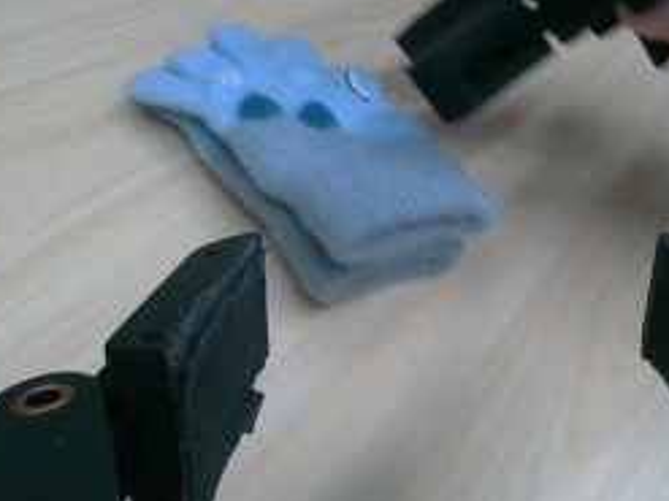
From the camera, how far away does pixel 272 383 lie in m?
0.159

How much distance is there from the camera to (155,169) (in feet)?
0.667

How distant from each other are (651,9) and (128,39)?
0.649 ft

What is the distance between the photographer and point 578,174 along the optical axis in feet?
0.800

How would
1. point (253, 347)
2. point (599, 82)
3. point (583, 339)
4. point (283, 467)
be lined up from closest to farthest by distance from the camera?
point (253, 347), point (283, 467), point (583, 339), point (599, 82)

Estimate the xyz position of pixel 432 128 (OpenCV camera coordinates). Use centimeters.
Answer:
(4.2, -5.2, 24.7)

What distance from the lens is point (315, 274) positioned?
168mm

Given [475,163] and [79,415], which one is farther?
[475,163]

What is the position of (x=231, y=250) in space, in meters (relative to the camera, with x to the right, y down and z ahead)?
(-0.016, 0.000, 0.094)

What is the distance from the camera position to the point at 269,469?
0.475 feet

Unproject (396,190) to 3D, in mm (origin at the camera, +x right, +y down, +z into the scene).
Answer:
(19, -18, 175)

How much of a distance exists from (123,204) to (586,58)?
0.261m

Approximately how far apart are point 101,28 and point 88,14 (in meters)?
0.012

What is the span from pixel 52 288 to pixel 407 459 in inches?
4.13

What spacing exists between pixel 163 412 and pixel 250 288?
0.087 feet

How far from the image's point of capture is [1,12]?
0.245m

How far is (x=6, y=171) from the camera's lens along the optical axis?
19.2 centimetres

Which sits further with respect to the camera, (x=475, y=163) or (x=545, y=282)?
(x=475, y=163)

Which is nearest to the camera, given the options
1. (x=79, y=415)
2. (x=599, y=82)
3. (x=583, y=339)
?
(x=79, y=415)

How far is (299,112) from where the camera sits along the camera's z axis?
7.85 inches

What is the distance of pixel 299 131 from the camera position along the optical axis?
189 millimetres

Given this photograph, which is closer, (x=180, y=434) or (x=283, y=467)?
(x=180, y=434)
